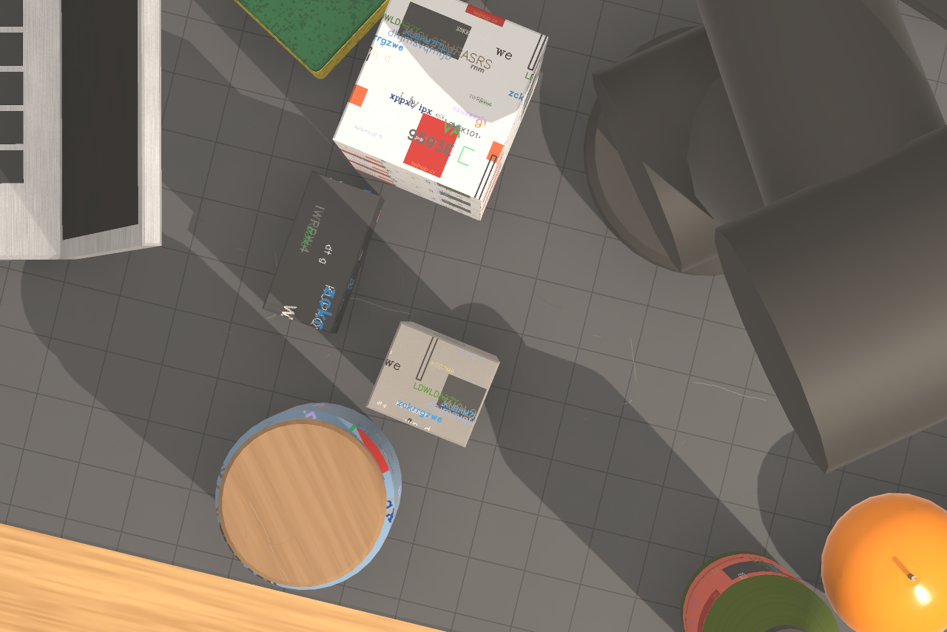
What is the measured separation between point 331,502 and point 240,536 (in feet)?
0.140

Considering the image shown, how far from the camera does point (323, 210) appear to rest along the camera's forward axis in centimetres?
112.1

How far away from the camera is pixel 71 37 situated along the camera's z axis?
112.5 centimetres

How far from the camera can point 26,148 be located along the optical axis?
1.161 m

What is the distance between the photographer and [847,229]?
2.542ft

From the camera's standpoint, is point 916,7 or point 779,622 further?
point 916,7

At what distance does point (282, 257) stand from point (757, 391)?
243mm

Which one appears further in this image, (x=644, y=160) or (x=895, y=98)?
(x=644, y=160)

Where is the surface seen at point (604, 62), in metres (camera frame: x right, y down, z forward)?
(0.064, -0.124, 1.173)

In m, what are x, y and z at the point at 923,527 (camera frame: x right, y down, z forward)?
(0.209, 0.098, 1.112)

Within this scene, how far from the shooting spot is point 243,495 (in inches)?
41.02

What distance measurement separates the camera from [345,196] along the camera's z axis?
1121 mm

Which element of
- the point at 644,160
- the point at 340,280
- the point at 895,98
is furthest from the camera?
the point at 340,280

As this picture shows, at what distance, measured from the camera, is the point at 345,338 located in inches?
46.15

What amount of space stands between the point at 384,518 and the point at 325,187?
0.170 m

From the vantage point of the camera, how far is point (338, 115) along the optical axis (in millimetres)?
1173

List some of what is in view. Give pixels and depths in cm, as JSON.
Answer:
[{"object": "box", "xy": [441, 101], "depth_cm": 97.6}]

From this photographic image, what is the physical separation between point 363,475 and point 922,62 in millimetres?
356
